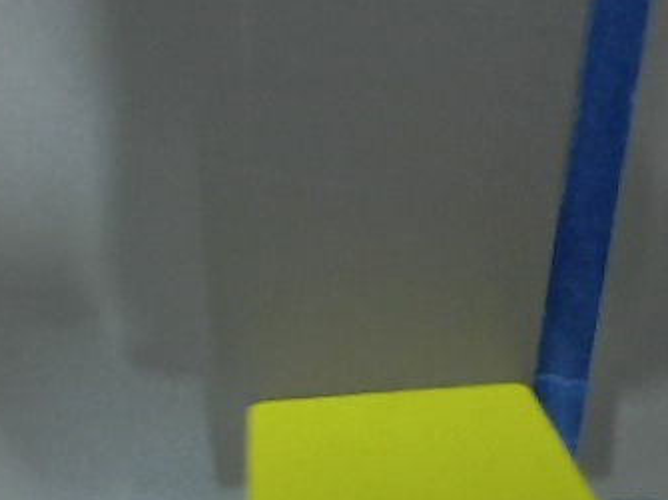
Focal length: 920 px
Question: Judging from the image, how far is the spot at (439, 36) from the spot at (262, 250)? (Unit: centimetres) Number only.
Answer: 4.5

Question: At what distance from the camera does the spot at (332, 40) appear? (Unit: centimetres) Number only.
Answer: 14.3

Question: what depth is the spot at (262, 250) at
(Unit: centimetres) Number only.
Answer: 15.4

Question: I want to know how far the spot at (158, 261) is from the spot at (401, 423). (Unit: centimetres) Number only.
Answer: 4.8

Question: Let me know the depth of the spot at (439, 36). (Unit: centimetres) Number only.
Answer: 14.4

